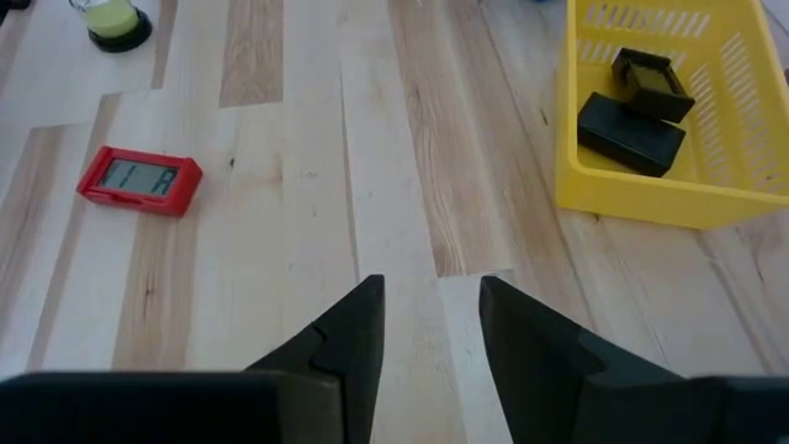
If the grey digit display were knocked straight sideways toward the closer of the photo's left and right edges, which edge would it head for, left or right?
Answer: Left.
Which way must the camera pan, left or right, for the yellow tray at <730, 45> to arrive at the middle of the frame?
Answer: Right.
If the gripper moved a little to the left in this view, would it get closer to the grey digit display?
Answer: Yes.
